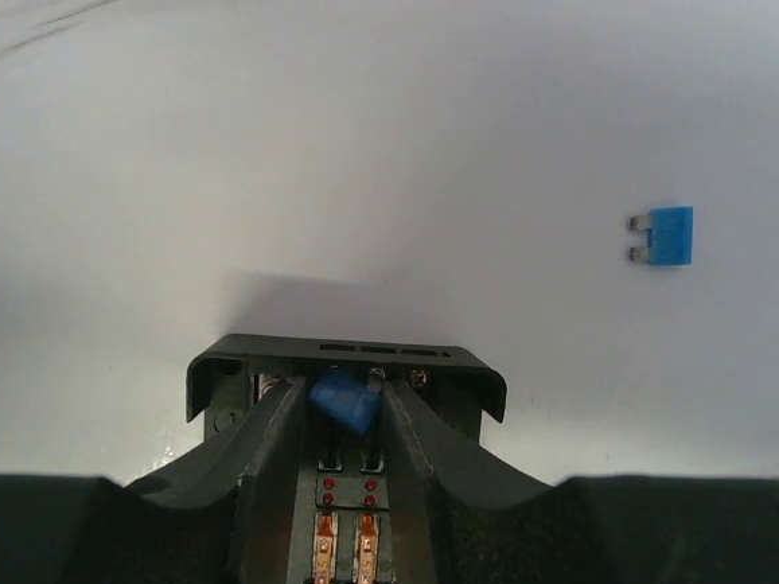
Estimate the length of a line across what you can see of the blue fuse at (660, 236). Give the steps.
Physical size ≈ 1.8 cm
Opposite edges: (660, 209), (660, 265)
Size in the image = 265 - 209 = 56 px
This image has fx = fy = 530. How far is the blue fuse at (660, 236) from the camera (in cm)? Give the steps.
Distance from the camera = focal length · physical size / size in the image = 530 · 1.8 / 56 = 17.0 cm
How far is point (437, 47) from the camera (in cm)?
16.2
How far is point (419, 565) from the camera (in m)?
0.076
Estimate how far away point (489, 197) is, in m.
0.169
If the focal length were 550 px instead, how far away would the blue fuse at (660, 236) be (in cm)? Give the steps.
Distance from the camera = focal length · physical size / size in the image = 550 · 1.8 / 56 = 17.7 cm
